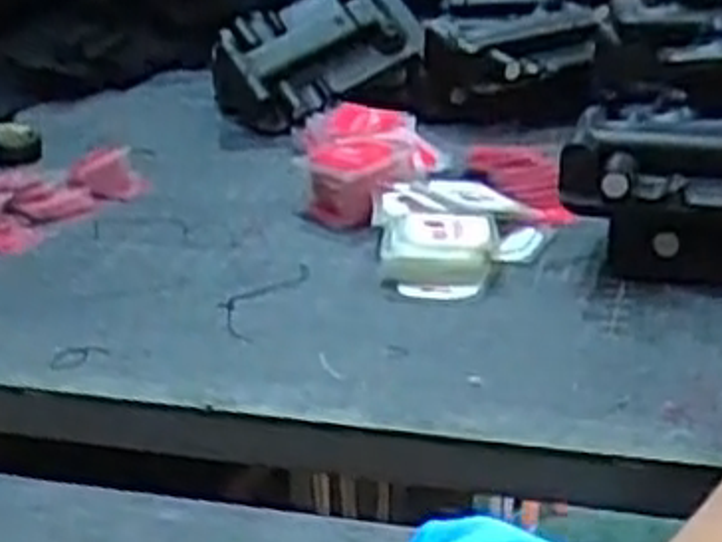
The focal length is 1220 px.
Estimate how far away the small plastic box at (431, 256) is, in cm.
45.6
